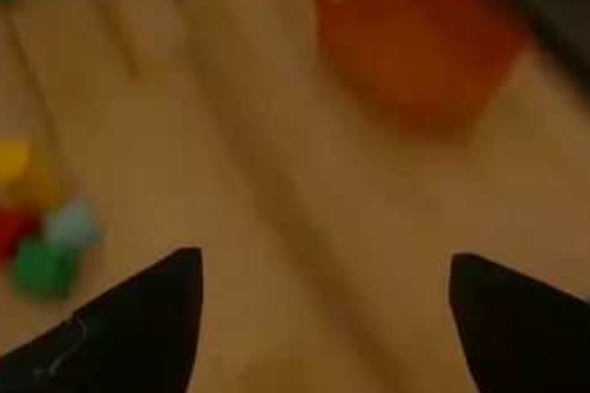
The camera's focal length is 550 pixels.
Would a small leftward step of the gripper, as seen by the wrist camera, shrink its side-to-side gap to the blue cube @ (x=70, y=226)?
yes
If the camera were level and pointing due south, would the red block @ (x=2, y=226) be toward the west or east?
east
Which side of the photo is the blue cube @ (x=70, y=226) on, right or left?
left
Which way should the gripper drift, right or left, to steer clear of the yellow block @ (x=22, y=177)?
right
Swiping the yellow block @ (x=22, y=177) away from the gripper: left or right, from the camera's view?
left
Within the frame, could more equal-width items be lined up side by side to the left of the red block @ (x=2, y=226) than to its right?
no
